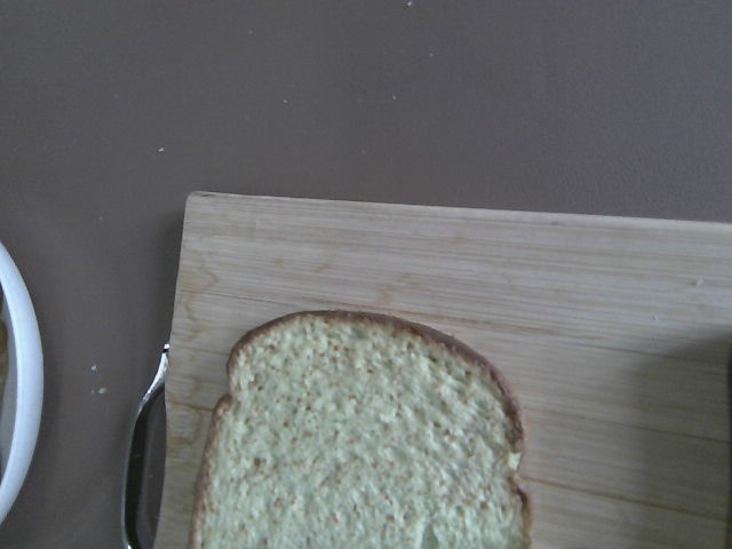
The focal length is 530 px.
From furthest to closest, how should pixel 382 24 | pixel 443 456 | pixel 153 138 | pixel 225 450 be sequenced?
pixel 153 138, pixel 382 24, pixel 225 450, pixel 443 456

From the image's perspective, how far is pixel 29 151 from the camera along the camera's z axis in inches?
10.68

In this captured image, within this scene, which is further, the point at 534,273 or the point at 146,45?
the point at 146,45

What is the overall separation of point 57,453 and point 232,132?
6.83 inches

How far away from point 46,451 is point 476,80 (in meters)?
0.258

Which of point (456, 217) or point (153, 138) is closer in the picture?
point (456, 217)

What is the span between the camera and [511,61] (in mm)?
199

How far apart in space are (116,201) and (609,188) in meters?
0.215

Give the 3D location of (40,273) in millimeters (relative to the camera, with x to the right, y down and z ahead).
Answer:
(-163, 1, 263)

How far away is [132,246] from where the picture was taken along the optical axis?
9.70 inches

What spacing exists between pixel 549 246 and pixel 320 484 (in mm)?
108

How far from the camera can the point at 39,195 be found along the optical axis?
10.50 inches

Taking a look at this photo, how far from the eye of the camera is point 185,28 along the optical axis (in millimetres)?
246

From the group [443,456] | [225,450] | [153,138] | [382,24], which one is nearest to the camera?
[443,456]

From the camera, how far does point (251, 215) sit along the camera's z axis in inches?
8.19

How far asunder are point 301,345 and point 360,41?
0.128 meters

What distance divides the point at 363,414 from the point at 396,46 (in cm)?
14.5

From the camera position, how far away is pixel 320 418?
0.572 feet

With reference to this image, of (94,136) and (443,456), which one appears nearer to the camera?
(443,456)

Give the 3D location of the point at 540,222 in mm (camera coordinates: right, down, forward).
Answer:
(58, -17, 176)

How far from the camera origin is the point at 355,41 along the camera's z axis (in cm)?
22.0

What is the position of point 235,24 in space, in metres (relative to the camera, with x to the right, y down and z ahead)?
(-0.060, -0.112, 0.238)

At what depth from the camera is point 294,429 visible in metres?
0.177
